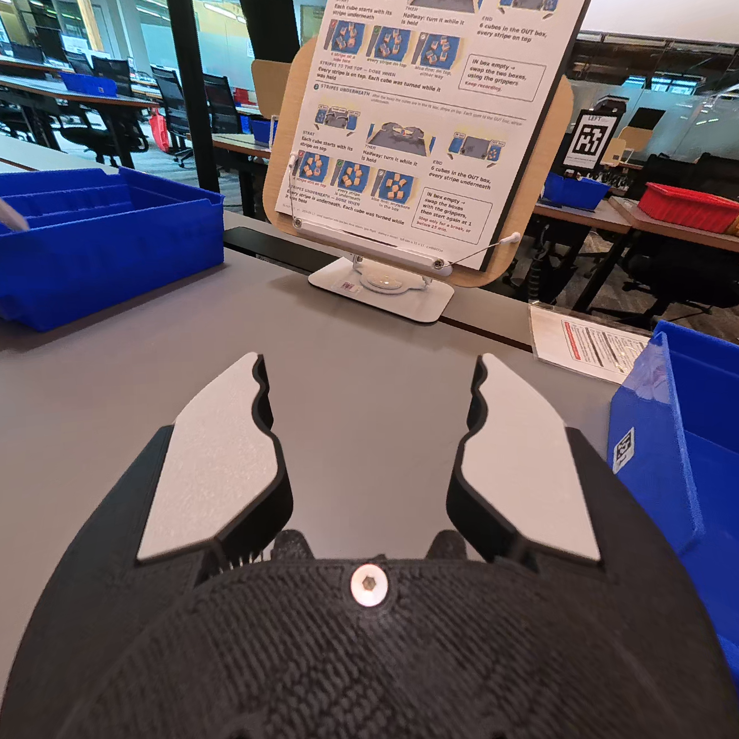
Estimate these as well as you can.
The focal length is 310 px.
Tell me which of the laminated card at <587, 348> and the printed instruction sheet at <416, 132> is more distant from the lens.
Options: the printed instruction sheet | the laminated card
the laminated card
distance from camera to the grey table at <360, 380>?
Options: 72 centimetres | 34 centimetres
34 centimetres
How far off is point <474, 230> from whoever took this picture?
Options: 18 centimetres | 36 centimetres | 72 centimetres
36 centimetres
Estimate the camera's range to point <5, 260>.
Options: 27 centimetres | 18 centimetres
27 centimetres
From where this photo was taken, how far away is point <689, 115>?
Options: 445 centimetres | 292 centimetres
445 centimetres
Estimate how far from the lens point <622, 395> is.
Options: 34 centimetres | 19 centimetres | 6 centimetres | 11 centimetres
34 centimetres
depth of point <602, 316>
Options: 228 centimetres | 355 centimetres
228 centimetres
